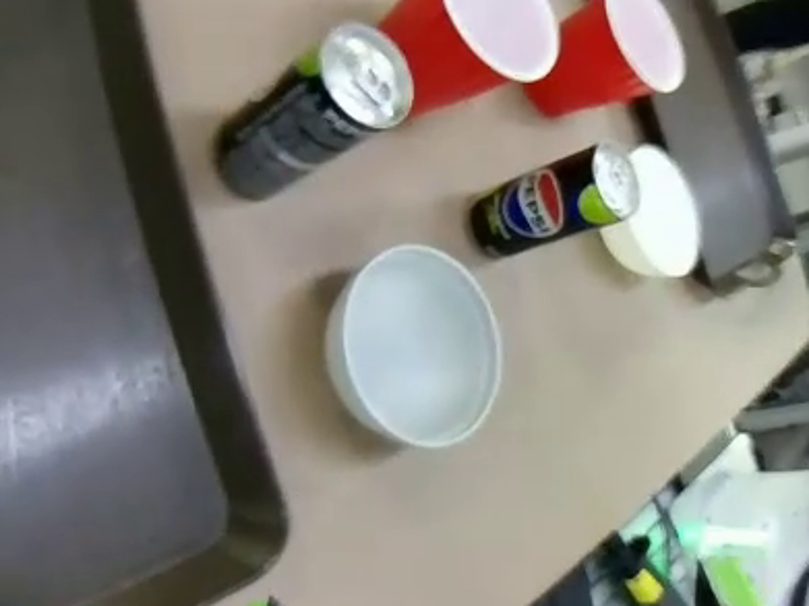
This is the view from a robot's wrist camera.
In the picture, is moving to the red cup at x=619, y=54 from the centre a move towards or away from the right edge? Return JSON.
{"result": "towards"}
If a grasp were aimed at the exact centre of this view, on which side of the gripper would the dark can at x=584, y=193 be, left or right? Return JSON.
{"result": "right"}
